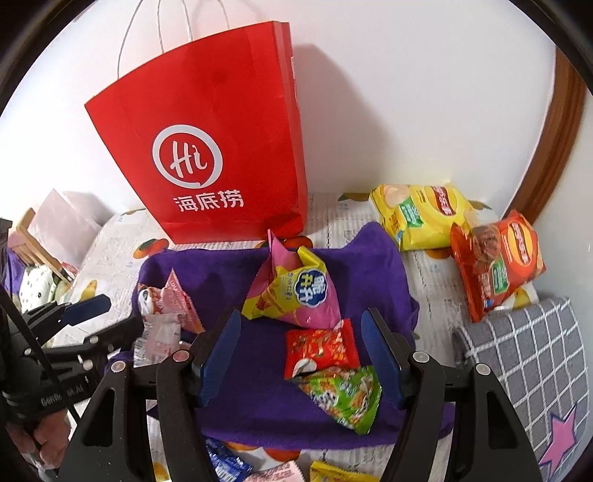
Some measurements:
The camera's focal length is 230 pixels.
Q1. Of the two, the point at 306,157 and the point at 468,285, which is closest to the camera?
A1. point at 468,285

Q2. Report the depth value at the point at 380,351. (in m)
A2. 0.085

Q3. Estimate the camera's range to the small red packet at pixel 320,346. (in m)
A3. 0.197

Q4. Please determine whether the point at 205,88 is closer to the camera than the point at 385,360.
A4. no

